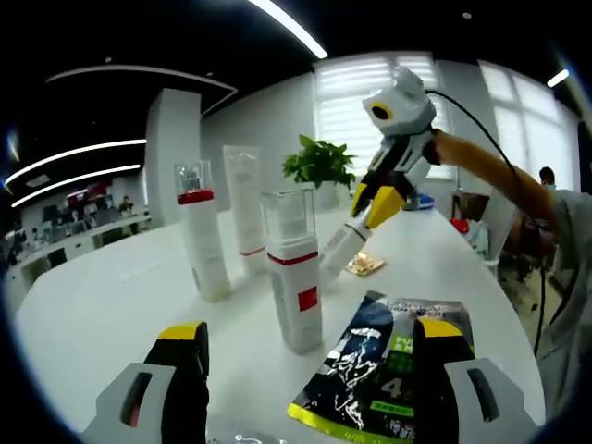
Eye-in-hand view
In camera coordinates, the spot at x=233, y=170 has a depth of 24.0 centimetres.
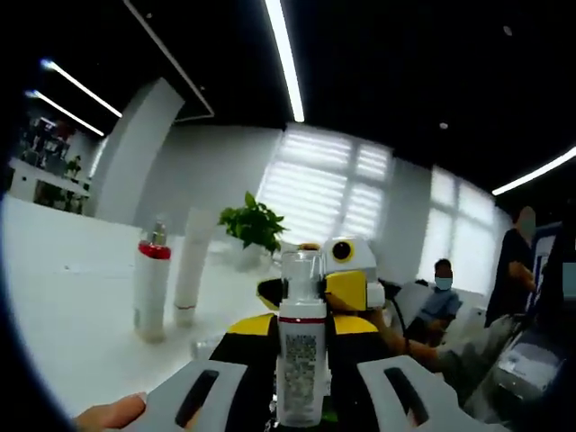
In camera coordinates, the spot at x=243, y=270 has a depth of 84.5 centimetres.
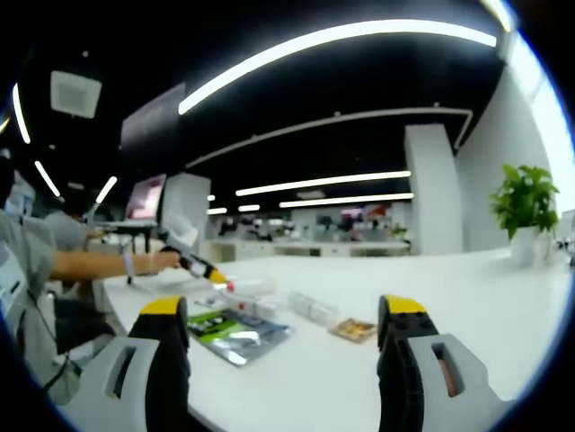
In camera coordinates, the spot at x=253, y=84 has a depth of 217.7 centimetres.
